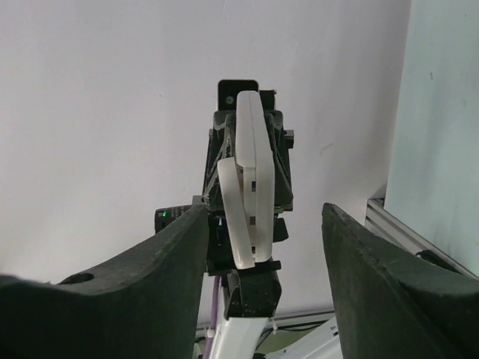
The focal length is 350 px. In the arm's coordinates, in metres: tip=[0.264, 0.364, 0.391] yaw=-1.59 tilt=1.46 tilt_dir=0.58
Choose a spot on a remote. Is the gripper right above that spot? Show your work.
Remote: at (254, 157)
Where the gripper would land: (265, 211)
Error right in the picture ≈ 0.003 m
Error up in the picture ≈ 0.022 m
Picture right, in the arm's axes = (cos(yaw), sin(yaw)) = (cos(-1.59), sin(-1.59)) = (-0.019, -1.000)
Picture up, in the arm's axes = (-sin(yaw), cos(yaw)) = (1.000, -0.019)
Move = error right · picture right + error up · picture up = 0.003 · (-0.019, -1.000) + 0.022 · (1.000, -0.019) = (0.022, -0.003) m
Goal = tip + move = (0.264, 0.364) + (0.022, -0.003) = (0.286, 0.361) m
Length of the move = √(0.022² + (-0.003)²) = 0.022 m
Lined up (within 0.02 m)? 0.022 ≥ 0.02, so no
